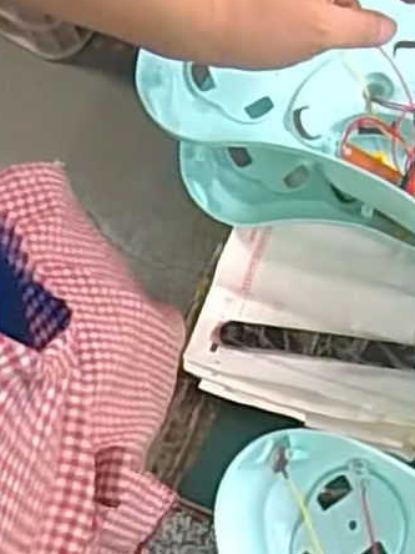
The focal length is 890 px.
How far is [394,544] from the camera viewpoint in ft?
1.51

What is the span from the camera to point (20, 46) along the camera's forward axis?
4.630 ft

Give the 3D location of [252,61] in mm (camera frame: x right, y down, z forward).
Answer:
(21, -102, 415)

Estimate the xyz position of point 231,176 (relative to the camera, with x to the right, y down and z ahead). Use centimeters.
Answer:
(1.5, -6.4, 56.4)

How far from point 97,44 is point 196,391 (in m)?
0.95

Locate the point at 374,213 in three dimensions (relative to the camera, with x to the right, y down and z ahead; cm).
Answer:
(10.0, -3.8, 52.5)

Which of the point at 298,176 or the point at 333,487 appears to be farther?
the point at 298,176

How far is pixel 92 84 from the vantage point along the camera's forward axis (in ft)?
4.65

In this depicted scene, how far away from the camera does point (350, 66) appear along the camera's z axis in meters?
0.53

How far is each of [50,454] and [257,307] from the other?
0.31m

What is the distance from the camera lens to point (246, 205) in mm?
549

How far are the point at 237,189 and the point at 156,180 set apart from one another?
2.939ft

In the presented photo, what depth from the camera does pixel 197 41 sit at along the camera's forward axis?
16.13 inches

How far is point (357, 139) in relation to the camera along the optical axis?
1.749 ft

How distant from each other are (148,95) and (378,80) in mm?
139

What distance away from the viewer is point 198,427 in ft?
1.83

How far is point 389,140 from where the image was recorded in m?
0.53

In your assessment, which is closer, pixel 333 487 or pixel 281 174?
pixel 333 487

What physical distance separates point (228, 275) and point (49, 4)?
0.750ft

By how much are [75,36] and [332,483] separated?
104.6cm
